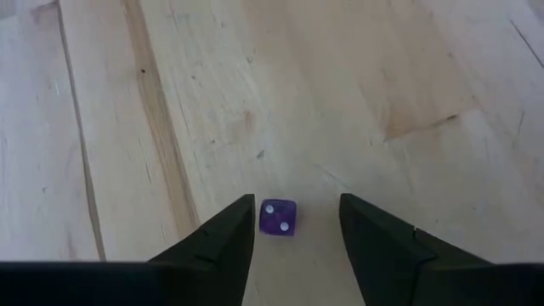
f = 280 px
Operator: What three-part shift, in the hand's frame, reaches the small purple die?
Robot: left: 0.9 centimetres / down: 0.1 centimetres / back: 0.8 centimetres
